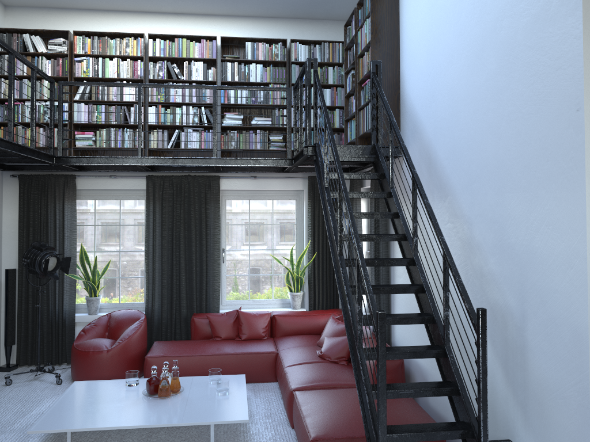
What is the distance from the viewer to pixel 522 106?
2882 millimetres

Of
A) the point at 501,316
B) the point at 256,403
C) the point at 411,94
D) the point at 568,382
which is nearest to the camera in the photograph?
the point at 568,382

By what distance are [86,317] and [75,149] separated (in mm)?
2113

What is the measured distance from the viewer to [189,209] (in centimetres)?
657

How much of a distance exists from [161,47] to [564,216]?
532 cm

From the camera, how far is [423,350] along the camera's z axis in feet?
10.6

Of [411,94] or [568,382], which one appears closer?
[568,382]

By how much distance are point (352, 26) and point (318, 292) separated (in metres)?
3.36

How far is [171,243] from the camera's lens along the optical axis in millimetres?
6559

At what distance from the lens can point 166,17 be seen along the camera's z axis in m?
6.71

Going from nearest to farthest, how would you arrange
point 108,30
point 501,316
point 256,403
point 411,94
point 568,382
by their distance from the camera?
point 568,382 → point 501,316 → point 411,94 → point 256,403 → point 108,30

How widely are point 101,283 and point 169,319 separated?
3.36 ft

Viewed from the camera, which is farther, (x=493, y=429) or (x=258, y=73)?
(x=258, y=73)

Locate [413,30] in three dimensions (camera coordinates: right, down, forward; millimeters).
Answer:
(1075, -1540, 4612)

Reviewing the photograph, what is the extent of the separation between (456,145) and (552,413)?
6.14 ft

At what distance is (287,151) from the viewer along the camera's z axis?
592 centimetres

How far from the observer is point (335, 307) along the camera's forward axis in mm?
6764

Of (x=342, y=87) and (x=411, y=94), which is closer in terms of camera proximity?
(x=411, y=94)

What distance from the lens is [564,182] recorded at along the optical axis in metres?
2.52

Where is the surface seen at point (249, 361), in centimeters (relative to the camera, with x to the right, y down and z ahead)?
(-50, 178, 564)

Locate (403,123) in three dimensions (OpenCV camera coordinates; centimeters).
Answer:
(104, -74, 491)

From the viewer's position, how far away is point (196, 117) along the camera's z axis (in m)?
6.46

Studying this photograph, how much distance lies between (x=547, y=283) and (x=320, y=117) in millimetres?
4398
